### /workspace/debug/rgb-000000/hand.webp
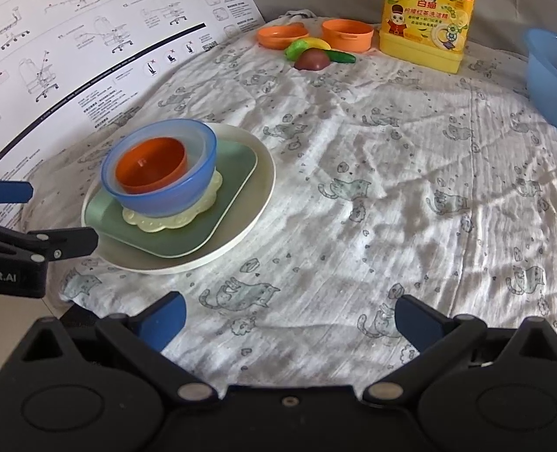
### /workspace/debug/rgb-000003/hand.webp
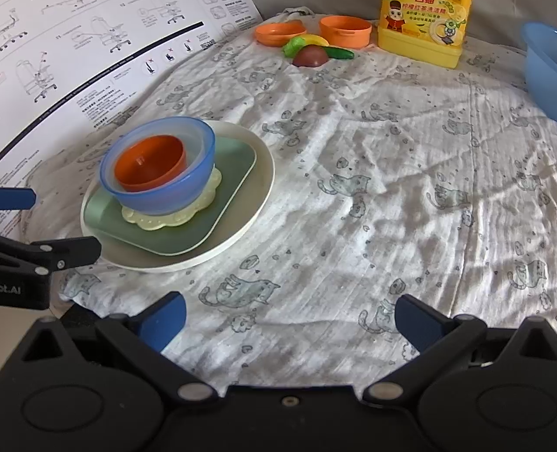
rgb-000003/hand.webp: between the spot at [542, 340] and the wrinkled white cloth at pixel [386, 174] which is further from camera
the wrinkled white cloth at pixel [386, 174]
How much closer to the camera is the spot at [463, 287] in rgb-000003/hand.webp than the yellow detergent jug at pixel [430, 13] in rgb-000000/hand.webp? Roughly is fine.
17 centimeters
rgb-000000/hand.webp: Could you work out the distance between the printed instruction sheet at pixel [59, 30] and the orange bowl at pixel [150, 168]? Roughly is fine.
37 centimeters
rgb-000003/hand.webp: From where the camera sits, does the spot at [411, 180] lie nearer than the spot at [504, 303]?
nope
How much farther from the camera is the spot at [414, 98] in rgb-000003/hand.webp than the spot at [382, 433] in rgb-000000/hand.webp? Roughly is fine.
33 centimeters
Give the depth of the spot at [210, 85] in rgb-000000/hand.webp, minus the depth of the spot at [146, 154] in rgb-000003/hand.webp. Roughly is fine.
16 centimeters
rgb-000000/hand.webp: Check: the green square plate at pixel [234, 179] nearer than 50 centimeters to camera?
yep
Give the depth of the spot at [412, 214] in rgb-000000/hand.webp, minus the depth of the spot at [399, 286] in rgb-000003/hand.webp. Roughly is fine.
4 centimeters
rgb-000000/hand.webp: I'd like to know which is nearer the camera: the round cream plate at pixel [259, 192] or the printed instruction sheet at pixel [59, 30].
the round cream plate
